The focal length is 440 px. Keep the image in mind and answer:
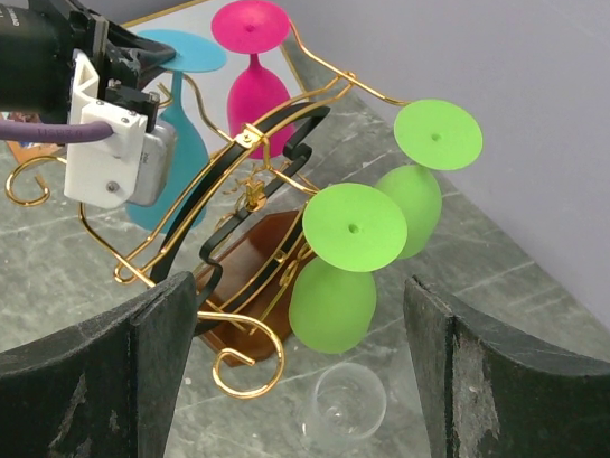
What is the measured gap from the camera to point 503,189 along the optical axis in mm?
620

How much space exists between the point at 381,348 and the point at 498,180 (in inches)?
11.46

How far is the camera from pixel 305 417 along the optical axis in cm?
50.3

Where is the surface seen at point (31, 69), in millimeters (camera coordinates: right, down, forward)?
(-143, -83, 232)

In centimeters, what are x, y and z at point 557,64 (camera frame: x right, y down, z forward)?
(27.6, -18.0, 46.8)

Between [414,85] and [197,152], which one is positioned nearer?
[197,152]

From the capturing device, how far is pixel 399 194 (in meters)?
0.427

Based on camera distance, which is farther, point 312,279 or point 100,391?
point 312,279

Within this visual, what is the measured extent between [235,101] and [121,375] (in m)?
0.439

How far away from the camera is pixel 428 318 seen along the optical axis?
0.380 feet

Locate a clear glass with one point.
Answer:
(345, 402)

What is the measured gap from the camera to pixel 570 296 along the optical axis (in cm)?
61.1

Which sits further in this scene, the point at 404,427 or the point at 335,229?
the point at 404,427

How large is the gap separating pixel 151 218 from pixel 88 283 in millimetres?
191

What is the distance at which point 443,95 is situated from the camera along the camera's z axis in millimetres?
621

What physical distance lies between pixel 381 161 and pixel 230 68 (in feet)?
0.893

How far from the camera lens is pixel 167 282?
0.133m

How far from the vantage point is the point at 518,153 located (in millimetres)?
567
